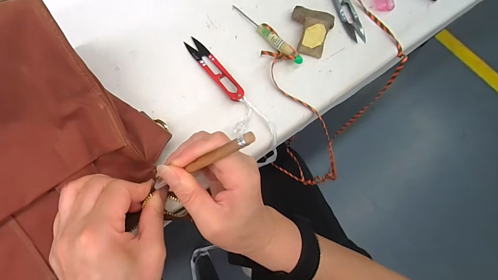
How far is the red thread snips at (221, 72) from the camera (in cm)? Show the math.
Opposite edges: (184, 42), (238, 101)
Real size ≈ 9.4 cm
Size in pixels = √((238 - 184)² + (101 - 42)²) = 80 px
Focal length ≈ 260 px
Depth = focal length × real size / size in pixels = 260 × 9.4 / 80 = 30.6 cm
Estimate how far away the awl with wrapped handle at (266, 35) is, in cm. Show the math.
Opposite edges: (235, 5), (296, 63)
Real size ≈ 10.6 cm
Size in pixels = √((296 - 235)² + (63 - 5)²) = 84 px
Depth = focal length × real size / size in pixels = 260 × 10.6 / 84 = 32.8 cm
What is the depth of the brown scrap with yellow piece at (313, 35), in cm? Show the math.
Opposite edges: (313, 10), (313, 57)
Real size ≈ 6.0 cm
Size in pixels = 57 - 10 = 47 px
Depth = focal length × real size / size in pixels = 260 × 6.0 / 47 = 33.2 cm
